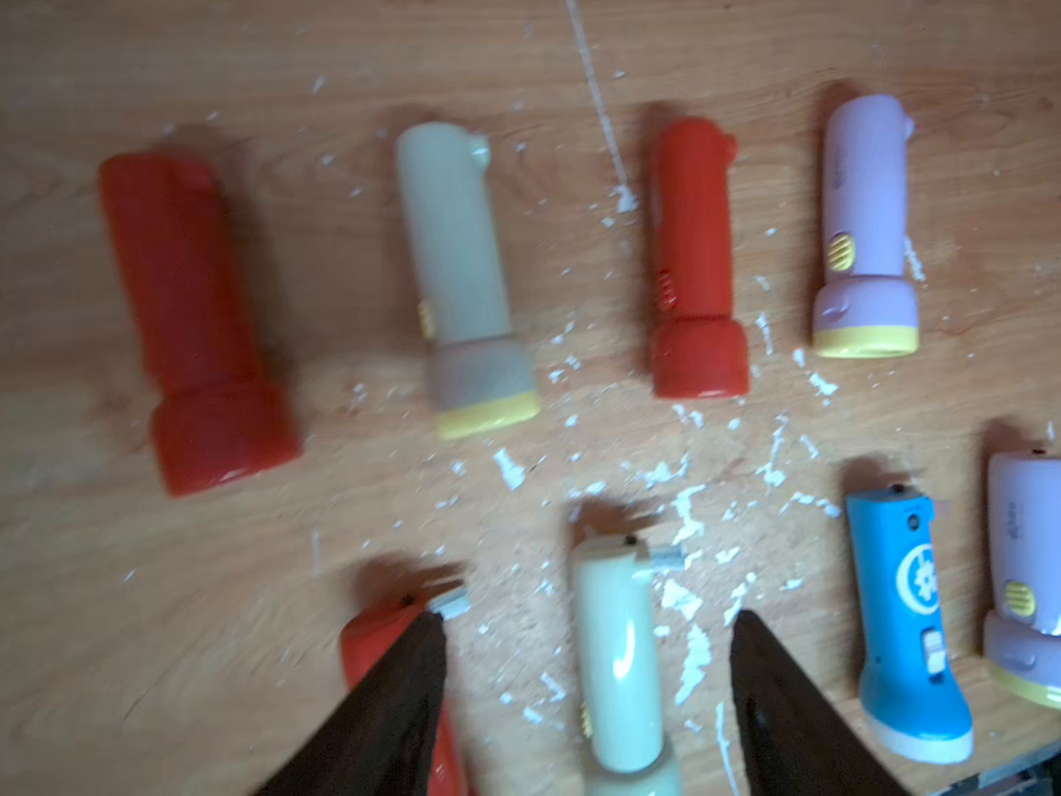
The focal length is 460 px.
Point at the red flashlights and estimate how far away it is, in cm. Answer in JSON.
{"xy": [693, 262], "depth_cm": 20.8}
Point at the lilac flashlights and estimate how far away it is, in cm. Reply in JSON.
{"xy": [867, 227], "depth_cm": 22.7}
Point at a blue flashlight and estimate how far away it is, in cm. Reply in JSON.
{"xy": [906, 615], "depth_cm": 22.9}
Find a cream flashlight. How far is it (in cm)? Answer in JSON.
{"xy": [612, 652], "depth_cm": 20.4}
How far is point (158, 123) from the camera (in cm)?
19.8
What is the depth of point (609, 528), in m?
0.235
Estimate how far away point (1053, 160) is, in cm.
28.6
